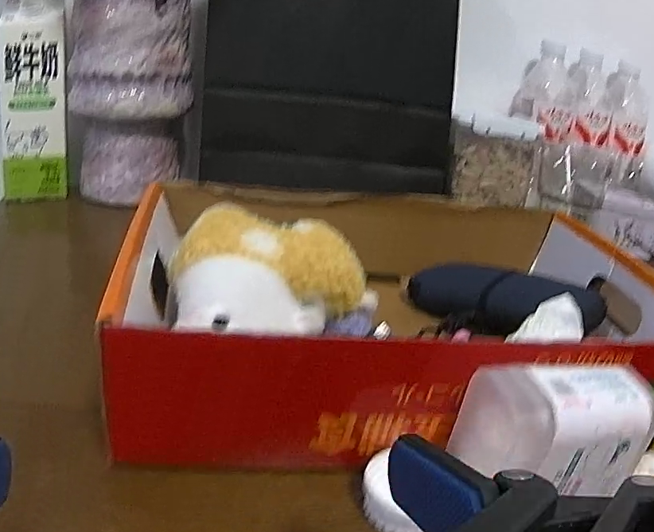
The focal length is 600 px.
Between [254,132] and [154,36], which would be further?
[254,132]

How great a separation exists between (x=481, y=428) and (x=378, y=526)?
0.06 m

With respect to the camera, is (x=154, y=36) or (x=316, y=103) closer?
(x=154, y=36)

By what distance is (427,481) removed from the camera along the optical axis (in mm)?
123

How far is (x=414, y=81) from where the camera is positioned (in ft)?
1.93

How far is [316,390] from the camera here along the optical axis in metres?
0.23

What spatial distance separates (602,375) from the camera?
0.23 m

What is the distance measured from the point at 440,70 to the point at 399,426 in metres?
0.44

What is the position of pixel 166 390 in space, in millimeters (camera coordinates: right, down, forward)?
(-63, 49, 225)

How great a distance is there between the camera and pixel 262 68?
0.57 metres

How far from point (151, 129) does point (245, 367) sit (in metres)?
0.43

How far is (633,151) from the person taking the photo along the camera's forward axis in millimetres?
705

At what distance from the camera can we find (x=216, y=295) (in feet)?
0.85

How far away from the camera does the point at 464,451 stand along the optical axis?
23.7 cm

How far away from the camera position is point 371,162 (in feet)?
2.02

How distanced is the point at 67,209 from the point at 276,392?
43.7 cm

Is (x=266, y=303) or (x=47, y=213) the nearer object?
(x=266, y=303)

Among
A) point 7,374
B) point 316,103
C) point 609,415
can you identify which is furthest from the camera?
point 316,103

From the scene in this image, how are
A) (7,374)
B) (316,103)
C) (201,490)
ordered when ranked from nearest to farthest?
1. (201,490)
2. (7,374)
3. (316,103)

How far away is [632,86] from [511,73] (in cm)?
17.5

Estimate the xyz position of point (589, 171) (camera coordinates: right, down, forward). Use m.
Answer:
(0.326, -0.115, 0.676)

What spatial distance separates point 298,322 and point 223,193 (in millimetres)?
203

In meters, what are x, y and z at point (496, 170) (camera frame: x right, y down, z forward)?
(0.191, -0.105, 0.636)
